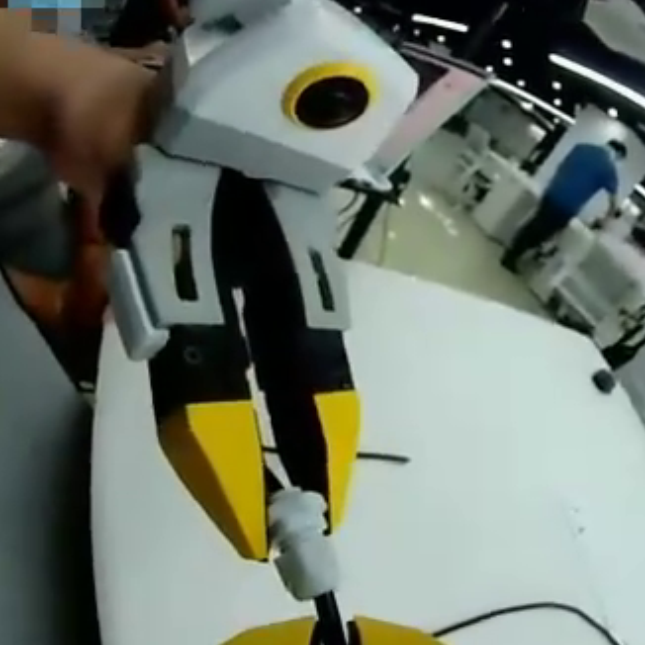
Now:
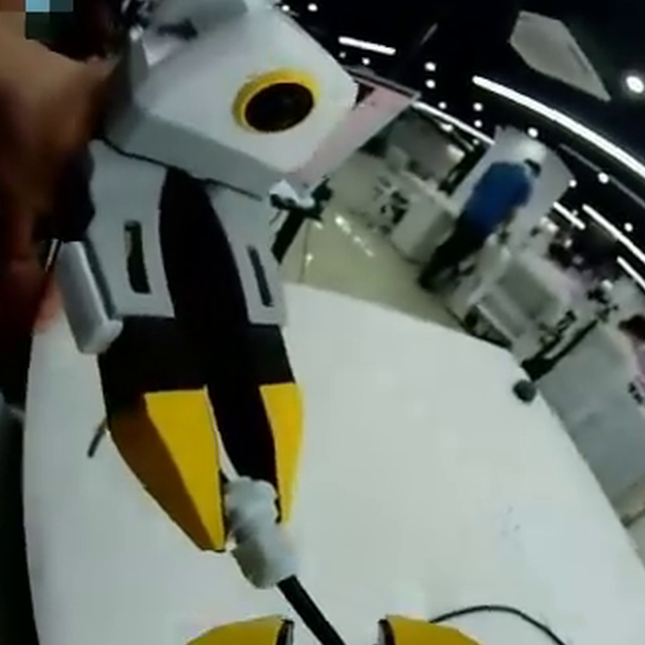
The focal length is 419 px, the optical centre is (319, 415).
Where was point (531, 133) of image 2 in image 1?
[611, 113]
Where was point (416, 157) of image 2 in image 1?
[497, 135]
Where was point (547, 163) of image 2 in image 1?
[630, 144]
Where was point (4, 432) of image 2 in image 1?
[76, 417]
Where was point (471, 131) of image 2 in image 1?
[552, 110]
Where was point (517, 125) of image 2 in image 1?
[597, 104]
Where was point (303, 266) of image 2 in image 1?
[384, 245]
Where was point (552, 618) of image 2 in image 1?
[612, 619]
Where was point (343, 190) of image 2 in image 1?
[425, 169]
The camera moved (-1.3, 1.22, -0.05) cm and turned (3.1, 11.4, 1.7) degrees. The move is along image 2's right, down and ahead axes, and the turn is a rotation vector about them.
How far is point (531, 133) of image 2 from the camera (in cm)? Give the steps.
Match in image 1: (611, 113)
Lens distortion: too large to triangulate
Depth: about 435.4 cm
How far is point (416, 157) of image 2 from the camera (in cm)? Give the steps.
Match in image 1: (497, 135)
Lens distortion: too large to triangulate
Depth: about 502.4 cm
